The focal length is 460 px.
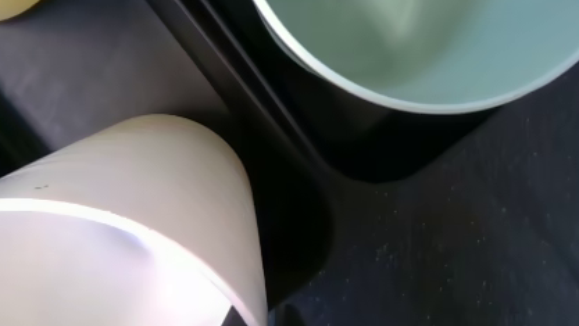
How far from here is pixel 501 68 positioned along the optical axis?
96mm

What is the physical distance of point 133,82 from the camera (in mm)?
152

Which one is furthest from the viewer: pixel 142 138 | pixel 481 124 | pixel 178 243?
pixel 481 124

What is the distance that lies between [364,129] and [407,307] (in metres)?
0.071

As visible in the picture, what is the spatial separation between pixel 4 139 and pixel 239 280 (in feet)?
0.396

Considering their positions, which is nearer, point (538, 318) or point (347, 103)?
point (347, 103)

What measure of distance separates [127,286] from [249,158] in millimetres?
60

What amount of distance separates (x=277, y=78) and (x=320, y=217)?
0.172ft

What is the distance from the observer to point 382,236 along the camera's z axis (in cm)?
17.2

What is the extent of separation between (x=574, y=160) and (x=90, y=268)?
17.3cm

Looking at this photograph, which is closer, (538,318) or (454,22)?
(454,22)

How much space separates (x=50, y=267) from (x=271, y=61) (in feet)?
0.308

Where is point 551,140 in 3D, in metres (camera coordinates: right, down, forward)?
(0.097, -0.008, 0.174)

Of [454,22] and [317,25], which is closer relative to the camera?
[454,22]

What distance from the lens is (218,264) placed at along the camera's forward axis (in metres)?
0.069

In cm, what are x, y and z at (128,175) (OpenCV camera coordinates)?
(-2.9, 0.2, 8.1)

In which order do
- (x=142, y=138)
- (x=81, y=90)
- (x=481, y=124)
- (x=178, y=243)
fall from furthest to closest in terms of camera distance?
(x=481, y=124), (x=81, y=90), (x=142, y=138), (x=178, y=243)

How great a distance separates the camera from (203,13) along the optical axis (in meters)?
0.151

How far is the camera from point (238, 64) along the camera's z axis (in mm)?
155

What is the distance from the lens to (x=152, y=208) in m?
0.071

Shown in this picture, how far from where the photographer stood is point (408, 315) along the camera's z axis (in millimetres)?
178

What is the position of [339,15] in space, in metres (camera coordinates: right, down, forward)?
(0.017, -0.050, 0.155)

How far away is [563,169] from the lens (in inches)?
6.95
